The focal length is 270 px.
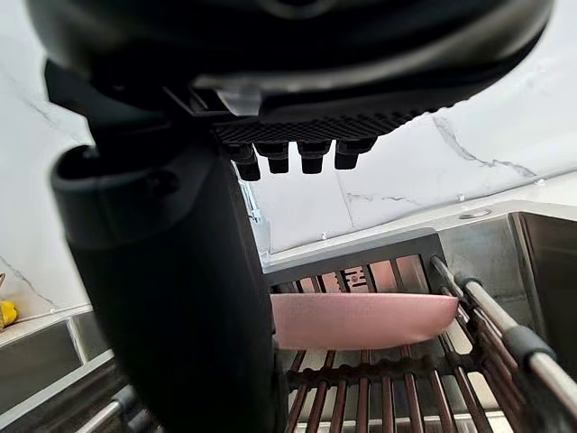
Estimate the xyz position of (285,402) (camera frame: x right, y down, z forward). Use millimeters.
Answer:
(-4, 70, 104)

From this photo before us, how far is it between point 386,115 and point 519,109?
44.7cm

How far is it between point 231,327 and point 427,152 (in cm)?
43.3

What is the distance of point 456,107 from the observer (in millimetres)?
399

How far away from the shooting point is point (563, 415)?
0.07 m

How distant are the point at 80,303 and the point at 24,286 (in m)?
0.22

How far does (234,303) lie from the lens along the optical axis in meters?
0.06

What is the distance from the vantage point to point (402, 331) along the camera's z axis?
14.7 cm

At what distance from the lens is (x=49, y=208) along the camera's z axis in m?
0.67

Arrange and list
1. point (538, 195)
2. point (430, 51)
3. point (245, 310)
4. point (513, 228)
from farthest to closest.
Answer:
point (538, 195), point (513, 228), point (245, 310), point (430, 51)

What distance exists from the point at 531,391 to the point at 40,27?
0.15 meters

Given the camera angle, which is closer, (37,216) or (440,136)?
(440,136)

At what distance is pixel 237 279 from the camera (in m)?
0.06

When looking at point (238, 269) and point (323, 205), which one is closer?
point (238, 269)

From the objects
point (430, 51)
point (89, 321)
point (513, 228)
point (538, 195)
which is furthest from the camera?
point (89, 321)

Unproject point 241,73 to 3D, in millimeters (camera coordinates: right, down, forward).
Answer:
(-9, -25, 47)

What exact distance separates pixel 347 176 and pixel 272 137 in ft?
1.27

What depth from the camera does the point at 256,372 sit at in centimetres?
7.3

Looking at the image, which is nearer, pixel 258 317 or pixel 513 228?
pixel 258 317

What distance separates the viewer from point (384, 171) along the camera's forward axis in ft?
1.43

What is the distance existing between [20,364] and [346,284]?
56.9 centimetres

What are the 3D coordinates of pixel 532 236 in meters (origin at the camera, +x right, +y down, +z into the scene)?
(0.192, 0.014, 0.221)

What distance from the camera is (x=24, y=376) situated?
447 mm
